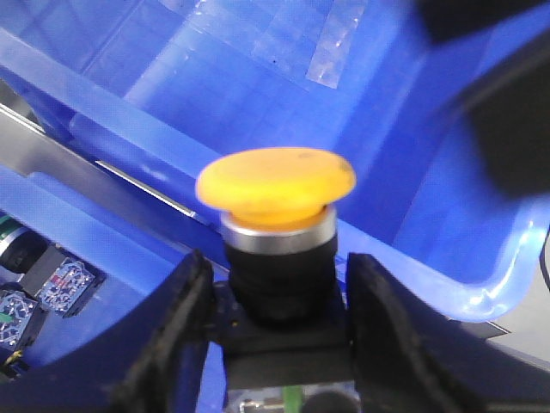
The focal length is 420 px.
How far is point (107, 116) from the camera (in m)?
0.18
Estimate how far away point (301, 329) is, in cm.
9.4
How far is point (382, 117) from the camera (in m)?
0.38
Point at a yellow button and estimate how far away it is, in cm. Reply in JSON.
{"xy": [276, 188], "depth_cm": 8.4}
